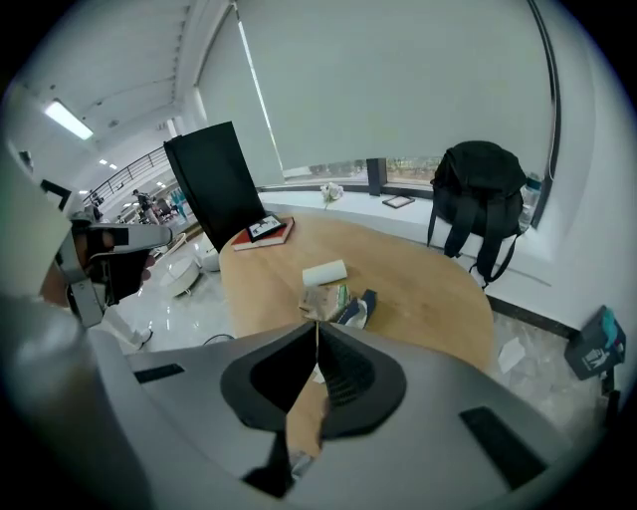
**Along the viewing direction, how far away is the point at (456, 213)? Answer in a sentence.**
In this image, the depth of the point at (456, 213) is roughly 44.0 centimeters.

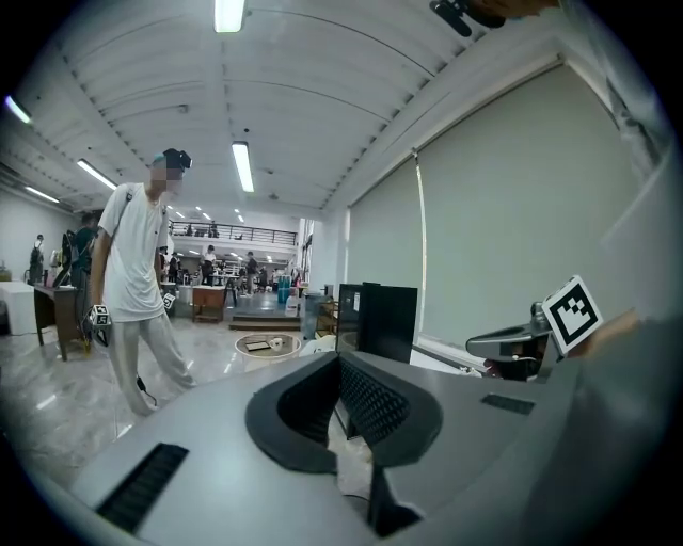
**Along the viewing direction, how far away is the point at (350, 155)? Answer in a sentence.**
In this image, the depth of the point at (350, 155) is roughly 203.6 centimeters.

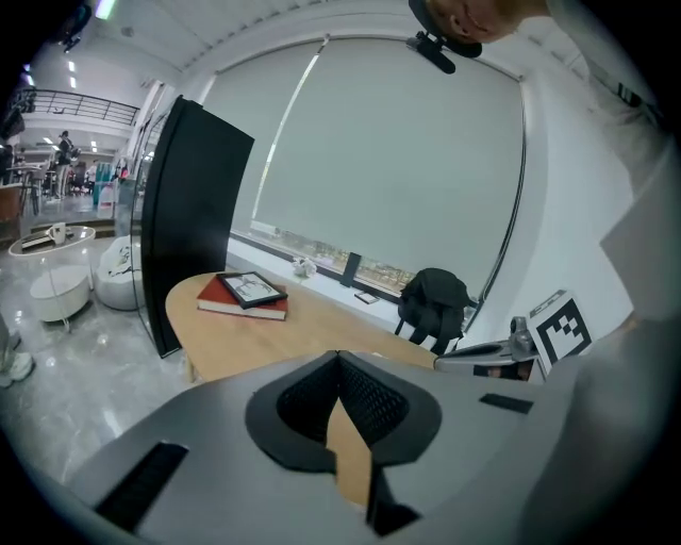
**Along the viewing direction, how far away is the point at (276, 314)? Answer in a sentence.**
In this image, the depth of the point at (276, 314) is roughly 42.5 centimeters.

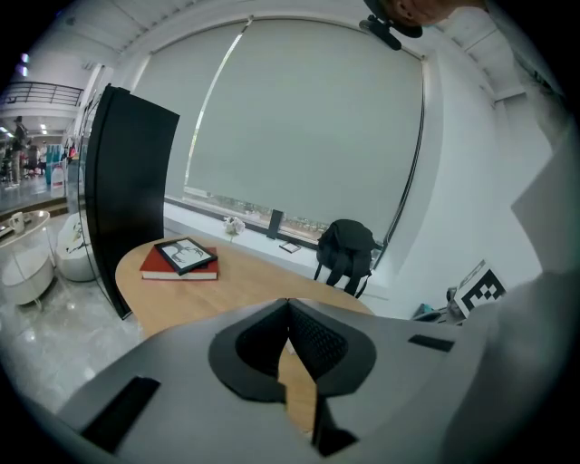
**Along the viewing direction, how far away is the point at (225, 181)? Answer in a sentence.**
In this image, the depth of the point at (225, 181) is roughly 93.1 centimeters.

